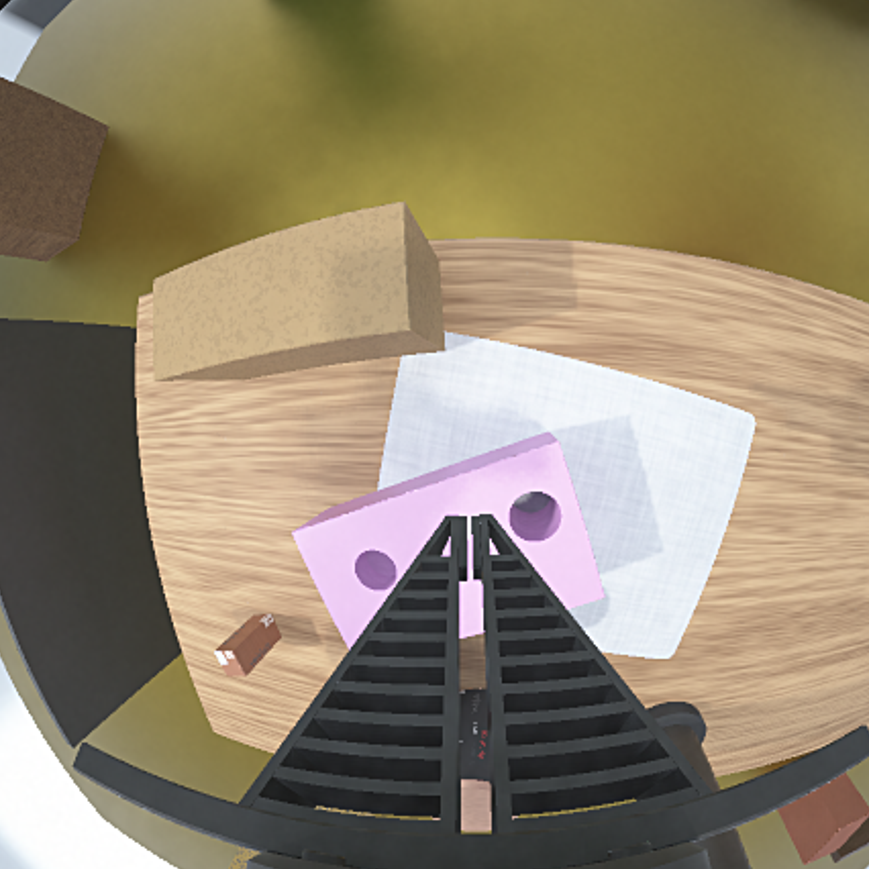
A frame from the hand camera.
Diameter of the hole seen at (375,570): 3 cm
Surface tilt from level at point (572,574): 0 degrees
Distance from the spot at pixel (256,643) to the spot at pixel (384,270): 31 cm
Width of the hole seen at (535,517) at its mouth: 3 cm
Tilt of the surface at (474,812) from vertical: 90 degrees
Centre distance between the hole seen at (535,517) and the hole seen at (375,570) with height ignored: 10 cm
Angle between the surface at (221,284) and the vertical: 90 degrees
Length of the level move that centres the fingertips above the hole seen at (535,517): 4 cm
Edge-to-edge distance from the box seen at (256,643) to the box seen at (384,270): 21 cm
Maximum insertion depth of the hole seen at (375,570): 2 cm
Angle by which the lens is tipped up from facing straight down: 12 degrees
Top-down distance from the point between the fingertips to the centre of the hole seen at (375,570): 10 cm
